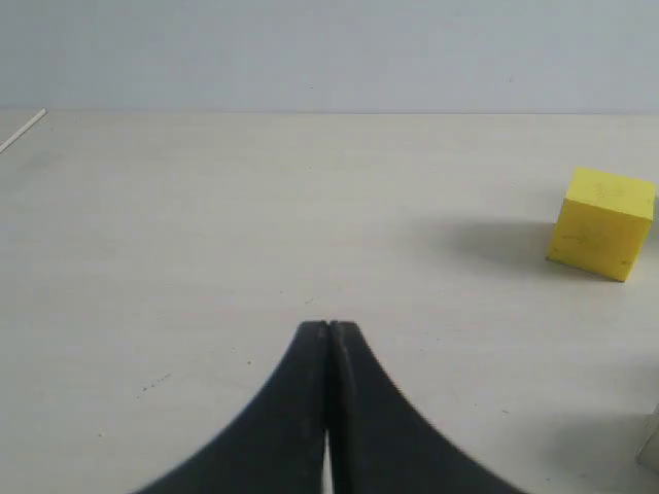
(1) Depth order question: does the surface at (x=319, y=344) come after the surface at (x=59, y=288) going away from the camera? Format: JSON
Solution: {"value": false}
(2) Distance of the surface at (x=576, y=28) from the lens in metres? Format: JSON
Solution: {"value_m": 0.61}
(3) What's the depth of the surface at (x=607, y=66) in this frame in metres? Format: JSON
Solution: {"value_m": 0.64}
